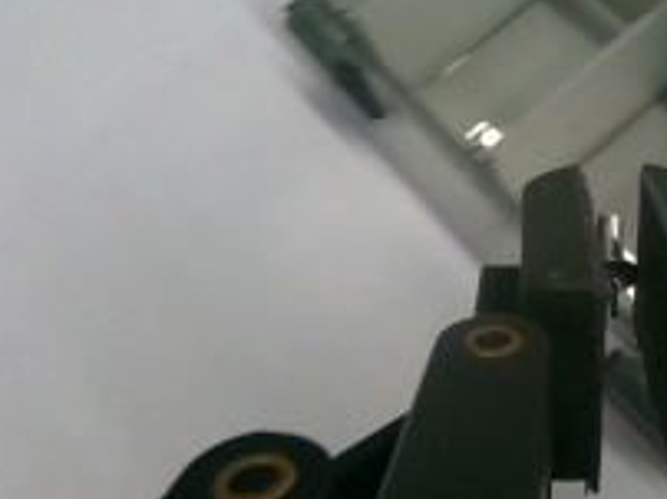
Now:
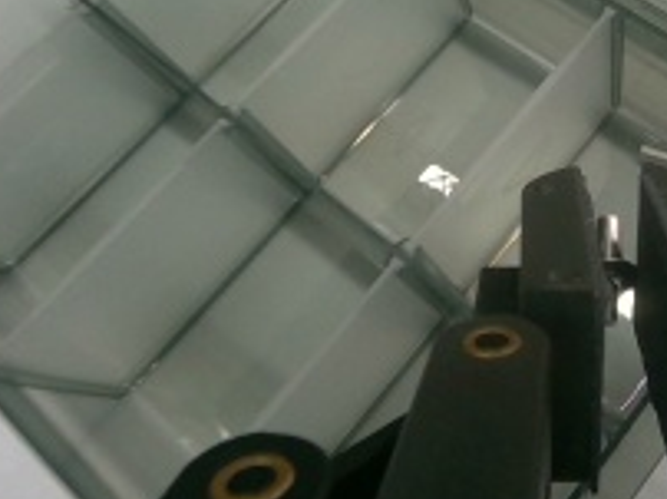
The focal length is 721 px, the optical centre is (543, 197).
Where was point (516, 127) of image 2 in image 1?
out of view
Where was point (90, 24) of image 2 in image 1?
out of view
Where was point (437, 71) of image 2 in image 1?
out of view
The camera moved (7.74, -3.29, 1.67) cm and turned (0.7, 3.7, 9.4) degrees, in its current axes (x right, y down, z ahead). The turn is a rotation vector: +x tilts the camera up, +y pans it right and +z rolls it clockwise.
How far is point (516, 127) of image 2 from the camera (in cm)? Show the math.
In image 1: out of view, so can't triangulate
Depth ≈ 13.8 cm
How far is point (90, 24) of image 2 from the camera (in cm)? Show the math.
In image 1: out of view, so can't triangulate
Depth ≈ 15.9 cm
